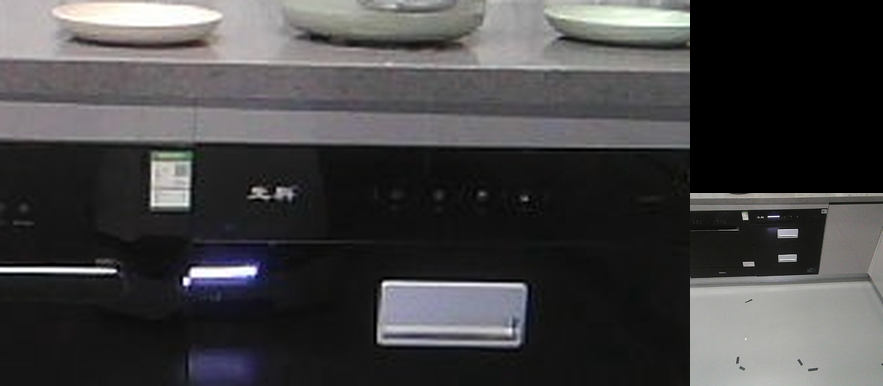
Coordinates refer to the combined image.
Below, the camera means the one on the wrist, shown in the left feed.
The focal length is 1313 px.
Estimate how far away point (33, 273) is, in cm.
139.3
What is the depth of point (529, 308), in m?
1.45
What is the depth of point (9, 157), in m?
1.38
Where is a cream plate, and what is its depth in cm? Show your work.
Location: (136, 22)
Opposite edges: (57, 23), (221, 23)
Size in the image = 221 - 57 = 164 px
Real size ≈ 18.3 cm
Depth = focal length * real size / size in the image = 1313 * 18.3 / 164 = 146.5 cm
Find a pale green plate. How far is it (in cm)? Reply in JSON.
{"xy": [627, 25], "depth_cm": 154.0}
